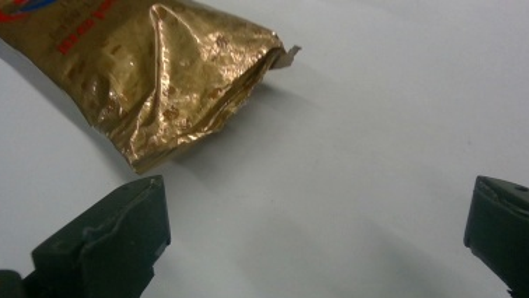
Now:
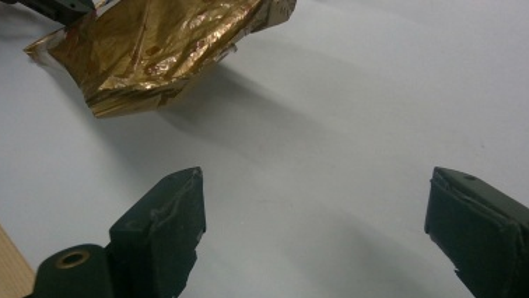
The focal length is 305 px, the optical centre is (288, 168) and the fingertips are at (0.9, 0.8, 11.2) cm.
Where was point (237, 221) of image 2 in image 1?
[209, 220]
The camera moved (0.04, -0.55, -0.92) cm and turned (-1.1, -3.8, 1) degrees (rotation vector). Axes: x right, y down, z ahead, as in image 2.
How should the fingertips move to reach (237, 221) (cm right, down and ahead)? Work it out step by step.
In image 1: (209, 220)
Lens distortion: small
Without the rotation = (209, 220) rotated by (1.1, 3.8, -1) degrees = (231, 214)
Shift in y = 214 - 221 = -7 px, too small to triangulate
Estimated depth ≈ 14.2 cm
Right of the camera = (x - centre x) · depth / focal length = (237 - 288) · 14.2 / 305 = -2.4 cm
Down from the camera = (y - centre y) · depth / focal length = (221 - 168) · 14.2 / 305 = 2.5 cm
Offset = (right, down, depth) - fingertips = (-2.4, 2.5, 14.2) - (0.9, 0.8, 11.2) = (-3.3, 1.7, 3.0) cm
Between the fingers? no
